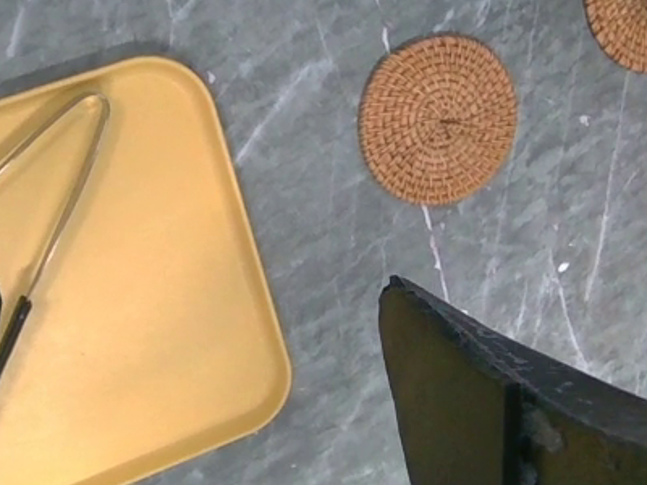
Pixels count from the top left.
Q1. is the spot at pixel (369, 152) further away than 8 inches from cam
A1. yes

Q2. What's the camera's distance to the spot at pixel (385, 395)?
A2. 17.9 inches

Q3. How much distance separates the camera from the spot at pixel (429, 254)?
A3. 17.3 inches

